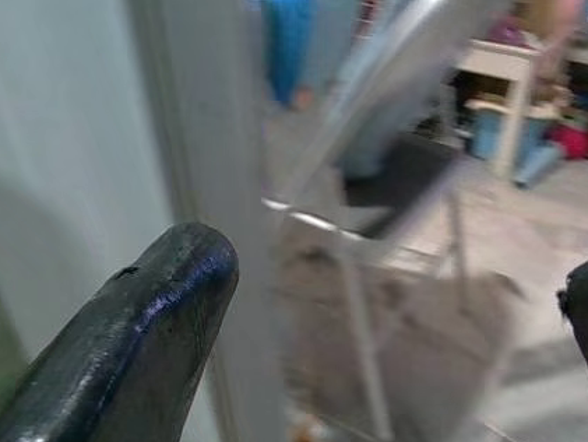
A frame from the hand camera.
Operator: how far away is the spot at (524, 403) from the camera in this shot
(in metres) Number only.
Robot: 1.009
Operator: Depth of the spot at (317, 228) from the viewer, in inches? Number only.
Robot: 32.4
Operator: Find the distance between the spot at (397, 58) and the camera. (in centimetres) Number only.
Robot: 64.5
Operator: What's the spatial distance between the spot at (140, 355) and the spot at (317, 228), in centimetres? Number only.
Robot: 75.9
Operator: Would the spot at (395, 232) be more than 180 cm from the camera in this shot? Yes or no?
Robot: No.
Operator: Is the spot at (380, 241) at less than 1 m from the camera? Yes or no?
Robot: Yes.
